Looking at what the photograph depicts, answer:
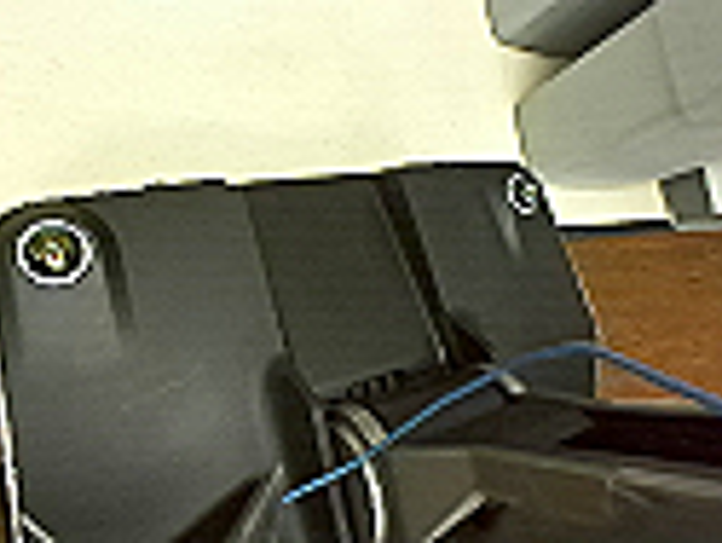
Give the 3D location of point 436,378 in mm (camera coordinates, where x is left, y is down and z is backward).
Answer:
(-71, 101, -497)

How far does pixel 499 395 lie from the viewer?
0.458 m

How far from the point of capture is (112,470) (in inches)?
16.28

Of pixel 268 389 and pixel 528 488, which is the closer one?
pixel 528 488

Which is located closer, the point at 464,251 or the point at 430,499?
the point at 430,499

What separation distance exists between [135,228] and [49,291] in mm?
88

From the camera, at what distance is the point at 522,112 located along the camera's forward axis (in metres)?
0.963

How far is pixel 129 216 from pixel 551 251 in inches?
19.98

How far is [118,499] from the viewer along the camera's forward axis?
0.410 metres

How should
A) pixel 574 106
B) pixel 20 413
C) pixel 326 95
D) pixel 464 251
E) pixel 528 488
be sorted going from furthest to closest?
pixel 574 106 → pixel 326 95 → pixel 464 251 → pixel 20 413 → pixel 528 488

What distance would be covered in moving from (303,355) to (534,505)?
0.272 meters

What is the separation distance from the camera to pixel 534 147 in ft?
3.196

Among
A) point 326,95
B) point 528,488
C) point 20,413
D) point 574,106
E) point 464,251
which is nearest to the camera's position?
point 528,488

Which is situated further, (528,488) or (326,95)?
(326,95)

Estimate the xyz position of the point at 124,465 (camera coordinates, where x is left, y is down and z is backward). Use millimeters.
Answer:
(189, 155, -417)

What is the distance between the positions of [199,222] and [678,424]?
0.412 m

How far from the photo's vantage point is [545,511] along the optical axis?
28.9 cm

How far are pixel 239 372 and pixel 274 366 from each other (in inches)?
1.22

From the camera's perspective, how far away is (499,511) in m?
0.334

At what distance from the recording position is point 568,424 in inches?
14.80

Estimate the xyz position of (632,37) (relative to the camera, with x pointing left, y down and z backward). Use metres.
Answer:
(-0.423, -0.365, -0.820)

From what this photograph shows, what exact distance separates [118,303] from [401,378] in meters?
0.287

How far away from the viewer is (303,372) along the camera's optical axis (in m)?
0.515
